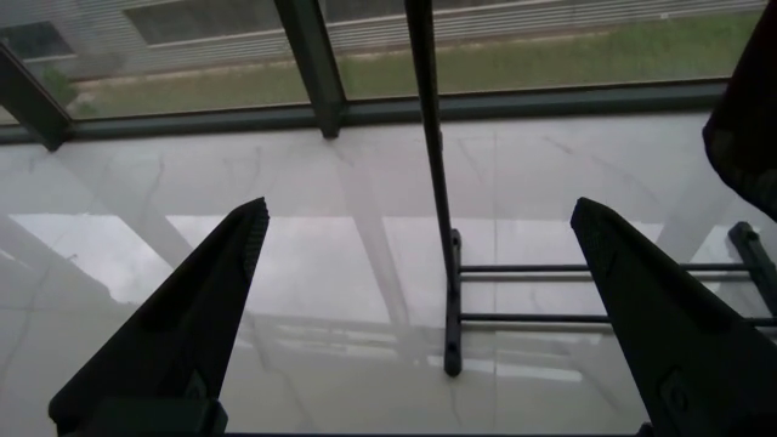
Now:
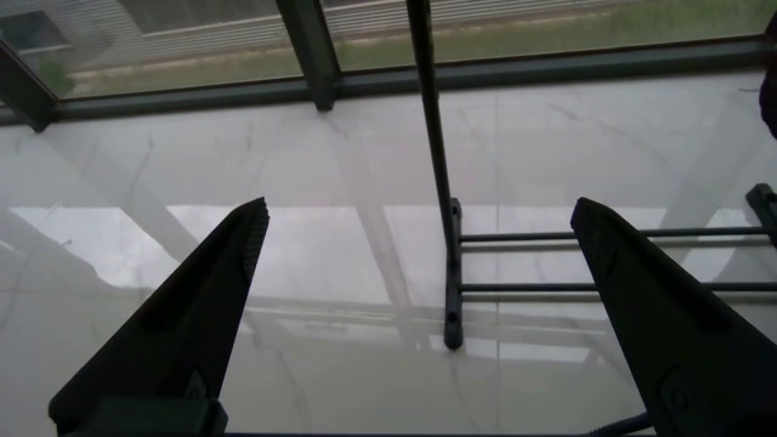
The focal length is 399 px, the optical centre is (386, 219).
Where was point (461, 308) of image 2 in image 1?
[461, 337]
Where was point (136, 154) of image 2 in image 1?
[147, 176]
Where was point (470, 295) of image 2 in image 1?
[469, 324]
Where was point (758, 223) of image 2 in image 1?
[739, 260]
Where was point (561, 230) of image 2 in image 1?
[557, 262]
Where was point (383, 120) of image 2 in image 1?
[386, 149]
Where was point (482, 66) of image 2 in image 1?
[482, 98]
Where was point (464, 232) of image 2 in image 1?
[463, 262]
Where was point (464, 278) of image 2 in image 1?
[463, 307]
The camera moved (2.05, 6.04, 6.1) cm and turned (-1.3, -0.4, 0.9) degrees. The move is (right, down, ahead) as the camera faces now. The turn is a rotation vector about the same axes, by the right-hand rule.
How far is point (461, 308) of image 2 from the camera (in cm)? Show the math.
Same point in image 1: (461, 337)
Lens distortion: small
Corrected for the turn = (461, 337) rotated by (1.3, 0.4, -0.9) degrees = (465, 326)
Disparity in y = 326 - 308 = 18 px
Pixels from centre = 326 - 219 = 107 px
Depth = (focal length * move down - pixels from centre * move ahead) / disparity = (399 * 6.04 - 107 * 6.1) / 18 = (2409.96 - 652.7) / 18 = 1757.26 / 18 = 97.6 cm
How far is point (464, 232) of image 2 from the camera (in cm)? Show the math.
Same point in image 1: (463, 262)
Lens distortion: small
Corrected for the turn = (463, 262) rotated by (1.3, 0.4, -0.9) degrees = (466, 252)
Disparity in y = 252 - 232 = 20 px
Pixels from centre = 252 - 219 = 33 px
Depth = (focal length * move down - pixels from centre * move ahead) / disparity = (399 * 6.04 - 33 * 6.1) / 20 = (2409.96 - 201.3) / 20 = 2208.66 / 20 = 110.4 cm
